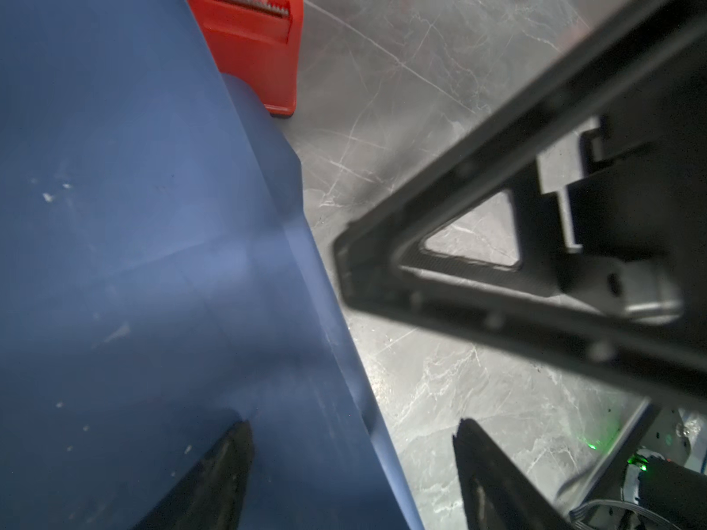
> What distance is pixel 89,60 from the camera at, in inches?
Estimated at 3.2 inches.
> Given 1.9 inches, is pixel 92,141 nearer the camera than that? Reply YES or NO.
NO
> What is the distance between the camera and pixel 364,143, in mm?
Pixel 364,143 sits about 206 millimeters away.
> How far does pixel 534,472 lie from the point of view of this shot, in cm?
Looks like 24.7 centimeters.
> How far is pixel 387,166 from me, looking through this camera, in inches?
8.3 inches from the camera.
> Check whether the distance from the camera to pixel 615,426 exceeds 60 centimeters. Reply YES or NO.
NO
